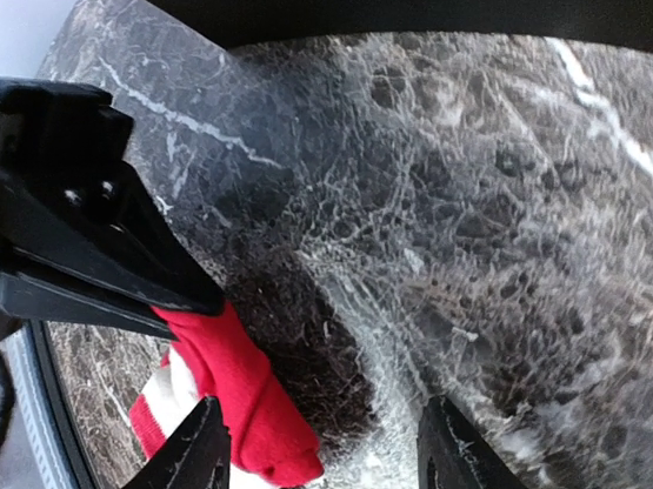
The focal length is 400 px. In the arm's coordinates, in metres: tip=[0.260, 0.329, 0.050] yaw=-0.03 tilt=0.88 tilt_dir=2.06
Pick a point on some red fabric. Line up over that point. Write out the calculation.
Red fabric: pixel (275, 446)
Where the gripper would land: (384, 424)
Gap right in the image ≈ -0.022 m
Gap up in the image ≈ -0.004 m
Image right, in the arm's axes = (cos(yaw), sin(yaw)) = (cos(-0.03), sin(-0.03)) = (1.000, -0.030)
Image up, in the arm's axes = (-sin(yaw), cos(yaw)) = (0.030, 1.000)
Move = gap right × image right + gap up × image up = -0.022 × (1.000, -0.030) + (-0.004) × (0.030, 1.000) = (-0.022, -0.003) m
New position = tip + move = (0.260, 0.329) + (-0.022, -0.003) = (0.238, 0.326) m
Distance to move = √((-0.022)² + (-0.003)²) = 0.022 m
Lined up before the move (within 0.02 m)? 0.022 ≥ 0.02, so no
